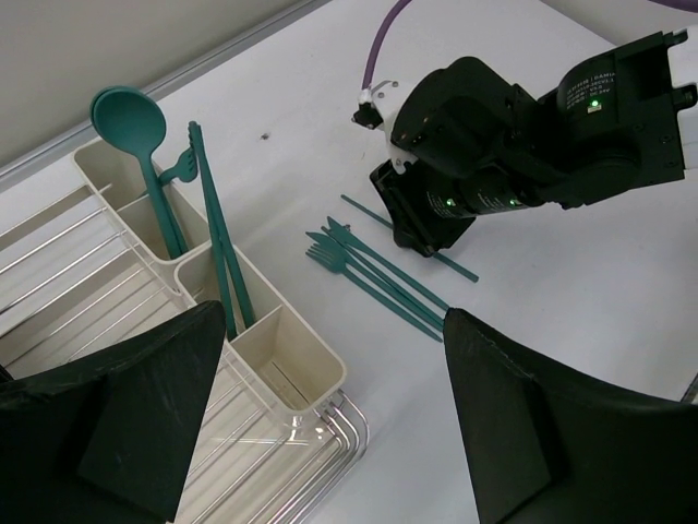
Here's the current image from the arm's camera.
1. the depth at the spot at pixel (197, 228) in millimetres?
314
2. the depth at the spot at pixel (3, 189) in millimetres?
511
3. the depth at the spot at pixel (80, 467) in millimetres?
72
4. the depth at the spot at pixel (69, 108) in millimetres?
551
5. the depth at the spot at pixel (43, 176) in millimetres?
516
